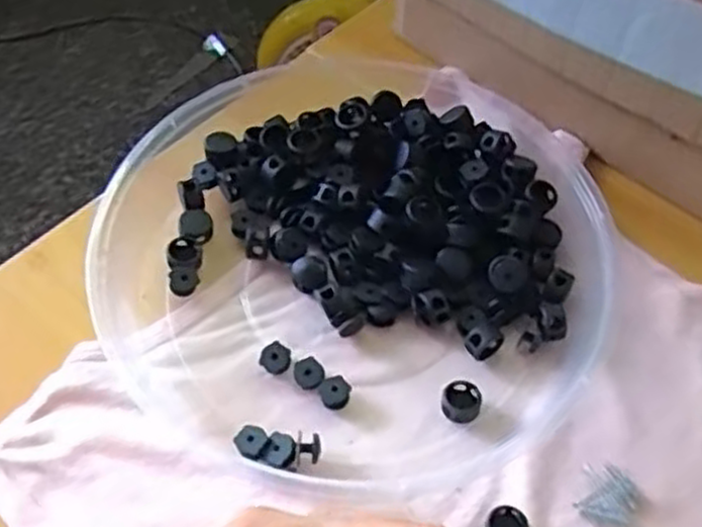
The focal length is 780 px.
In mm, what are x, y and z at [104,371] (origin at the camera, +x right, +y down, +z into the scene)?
(-111, 49, 351)

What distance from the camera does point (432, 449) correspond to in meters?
0.34

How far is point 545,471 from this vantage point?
1.084ft

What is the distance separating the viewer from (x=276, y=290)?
38.3 centimetres

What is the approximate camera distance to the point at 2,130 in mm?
1122

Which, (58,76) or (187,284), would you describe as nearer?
(187,284)

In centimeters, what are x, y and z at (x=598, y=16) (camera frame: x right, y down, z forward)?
(11.6, -11.5, 36.7)

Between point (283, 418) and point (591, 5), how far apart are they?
23.7 cm

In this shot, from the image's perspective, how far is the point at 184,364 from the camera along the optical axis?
36.0 cm

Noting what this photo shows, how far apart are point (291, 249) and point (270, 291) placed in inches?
0.92

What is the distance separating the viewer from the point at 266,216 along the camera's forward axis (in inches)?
15.76

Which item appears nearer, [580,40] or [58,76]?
[580,40]

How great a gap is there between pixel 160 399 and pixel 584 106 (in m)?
0.26

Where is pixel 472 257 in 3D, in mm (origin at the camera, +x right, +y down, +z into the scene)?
(58, -3, 373)

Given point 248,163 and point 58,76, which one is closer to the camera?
point 248,163

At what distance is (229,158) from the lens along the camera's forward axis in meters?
0.41

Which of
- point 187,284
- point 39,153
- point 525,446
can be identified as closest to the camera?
point 525,446

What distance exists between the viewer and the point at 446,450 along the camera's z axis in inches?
13.24

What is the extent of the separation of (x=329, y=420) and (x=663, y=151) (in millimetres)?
219

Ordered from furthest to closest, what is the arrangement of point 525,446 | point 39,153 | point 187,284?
point 39,153
point 187,284
point 525,446

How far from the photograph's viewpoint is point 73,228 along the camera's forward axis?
40.3 cm

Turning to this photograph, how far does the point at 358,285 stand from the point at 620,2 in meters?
0.17

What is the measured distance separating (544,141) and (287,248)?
15.0 cm
